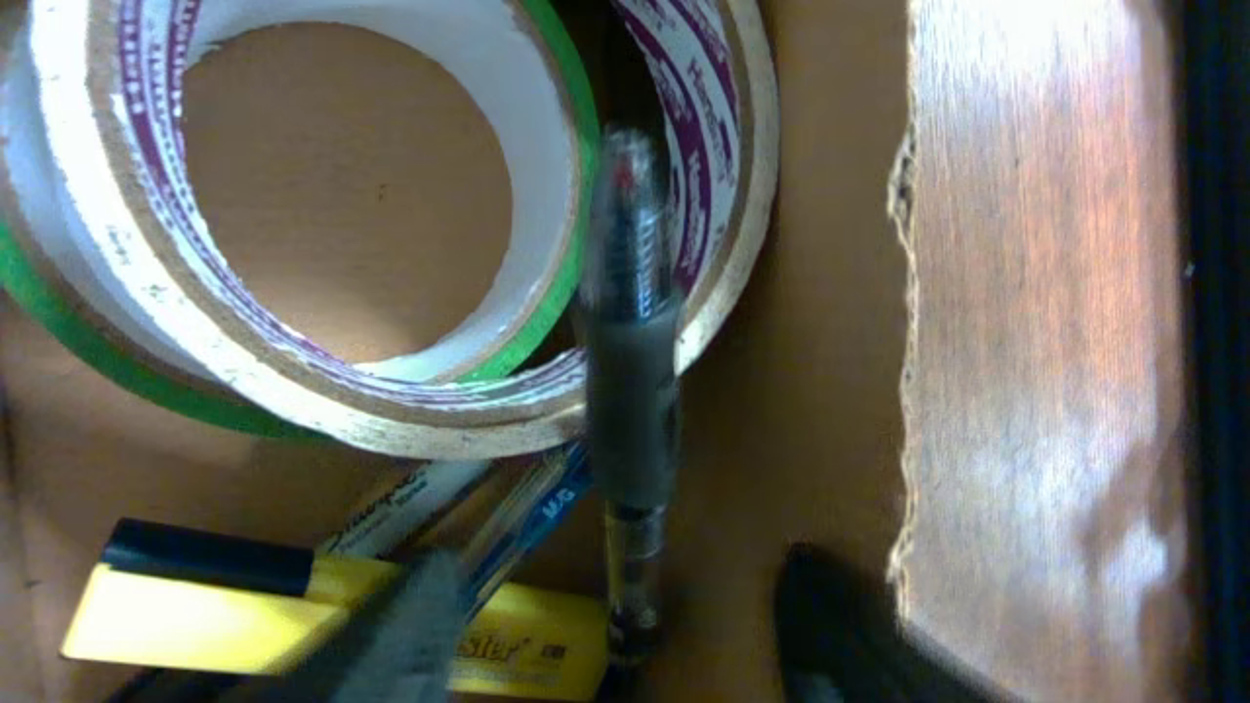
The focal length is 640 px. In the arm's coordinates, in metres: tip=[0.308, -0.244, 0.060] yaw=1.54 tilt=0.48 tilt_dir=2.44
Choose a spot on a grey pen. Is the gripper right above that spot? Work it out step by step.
Grey pen: pixel (627, 293)
Spot straight below the gripper: (538, 461)
Gap right in the picture ≈ -0.004 m
Gap up in the picture ≈ 0.042 m
Picture right, in the arm's axes = (cos(yaw), sin(yaw)) = (cos(1.54), sin(1.54)) = (0.031, 1.000)
Picture up, in the arm's axes = (-sin(yaw), cos(yaw)) = (-1.000, 0.031)
Move = gap right · picture right + gap up · picture up = -0.004 · (0.031, 1.000) + 0.042 · (-1.000, 0.031) = (-0.042, -0.003) m
Target = tip + move = (0.308, -0.244) + (-0.042, -0.003) = (0.266, -0.247) m
Distance to move = √((-0.042)² + (-0.003)²) = 0.042 m
Lined up (within 0.02 m)? 0.042 ≥ 0.02, so no
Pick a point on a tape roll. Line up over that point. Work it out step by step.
Tape roll: pixel (170, 299)
Spot straight below the gripper: (538, 461)
Gap right in the picture ≈ -0.053 m
Gap up in the picture ≈ 0.041 m
Picture right, in the arm's axes = (cos(yaw), sin(yaw)) = (cos(1.54), sin(1.54)) = (0.031, 1.000)
Picture up, in the arm's axes = (-sin(yaw), cos(yaw)) = (-1.000, 0.031)
Move = gap right · picture right + gap up · picture up = -0.053 · (0.031, 1.000) + 0.041 · (-1.000, 0.031) = (-0.043, -0.052) m
Target = tip + move = (0.308, -0.244) + (-0.043, -0.052) = (0.265, -0.296) m
Distance to move = √((-0.043)² + (-0.052)²) = 0.067 m
Lined up to begin with (within 0.02 m)? 0.067 ≥ 0.02, so no
